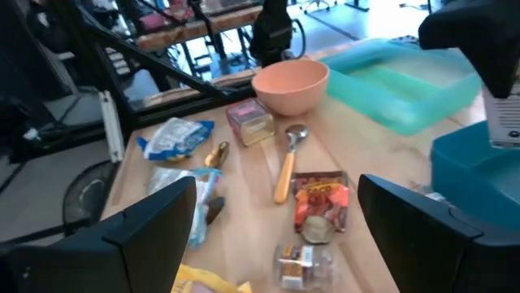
Query: Keeping the red sachet at pixel (320,199) still, would the gripper need to go left to be in line with it? Format: JSON
Result: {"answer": false}
Query: would the gripper's fingertips end up short of the red sachet at pixel (320,199) after going 9cm forward? Format: JSON
Result: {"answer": true}
Query: To bring the small jar at pixel (296,262) over to the gold spoon at pixel (289,159), does the robot need to move it down or up in the image? Format: JSON
Result: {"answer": "up"}
Query: In image coordinates, must the red sachet at pixel (320,199) move up or down to reach the small jar at pixel (296,262)? Format: JSON
Result: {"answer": "down"}
Query: Does the small jar at pixel (296,262) show up to the right of the hand in the frame? Format: JSON
Result: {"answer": true}
Query: In the camera image, which side of the hand is the gold spoon at pixel (289,159) on: right or left? Format: JSON
Result: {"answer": "right"}
Query: in terms of distance from the camera, is the small jar at pixel (296,262) farther or closer than the gold spoon at pixel (289,159)? Format: JSON
Result: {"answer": "closer"}
